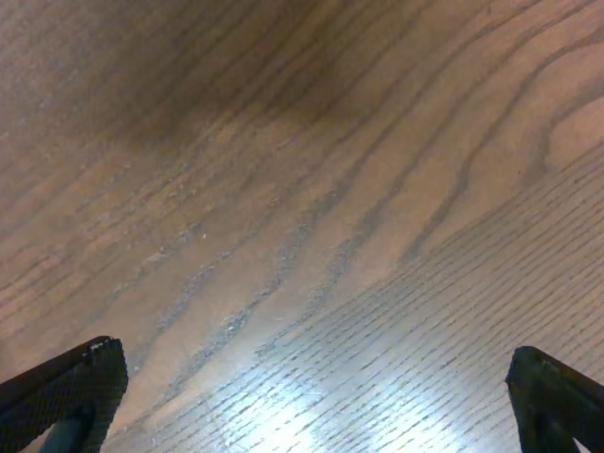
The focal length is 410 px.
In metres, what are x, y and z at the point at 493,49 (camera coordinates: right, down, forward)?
(0.085, -0.078, 0.176)

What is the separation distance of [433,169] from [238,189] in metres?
0.088

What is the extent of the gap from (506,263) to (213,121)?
148 mm

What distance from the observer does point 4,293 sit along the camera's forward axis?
0.615 ft

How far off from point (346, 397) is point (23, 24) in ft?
0.716

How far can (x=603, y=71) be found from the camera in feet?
0.580

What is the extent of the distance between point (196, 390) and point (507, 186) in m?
0.172

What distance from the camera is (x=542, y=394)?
3.13 inches

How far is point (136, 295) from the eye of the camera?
18.8cm

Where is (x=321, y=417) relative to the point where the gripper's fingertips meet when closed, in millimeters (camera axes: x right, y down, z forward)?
(7, 57, 101)

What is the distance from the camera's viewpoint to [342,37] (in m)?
0.175

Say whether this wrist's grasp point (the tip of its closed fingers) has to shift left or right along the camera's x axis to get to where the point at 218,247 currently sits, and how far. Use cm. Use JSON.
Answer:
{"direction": "left", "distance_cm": 4.0}

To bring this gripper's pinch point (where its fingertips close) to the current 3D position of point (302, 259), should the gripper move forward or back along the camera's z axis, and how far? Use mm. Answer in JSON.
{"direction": "forward", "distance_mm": 92}

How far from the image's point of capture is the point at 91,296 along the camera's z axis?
0.188 meters

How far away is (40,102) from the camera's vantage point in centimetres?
17.8

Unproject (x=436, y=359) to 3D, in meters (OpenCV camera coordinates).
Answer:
(0.064, 0.063, 0.192)

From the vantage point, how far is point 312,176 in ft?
0.597

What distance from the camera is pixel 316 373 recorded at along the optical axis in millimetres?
193

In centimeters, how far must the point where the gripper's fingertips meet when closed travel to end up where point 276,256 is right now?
9.5

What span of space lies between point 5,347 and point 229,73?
0.530 feet

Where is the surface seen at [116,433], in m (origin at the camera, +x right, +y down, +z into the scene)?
(-0.088, 0.099, 0.196)

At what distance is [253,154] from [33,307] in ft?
0.402
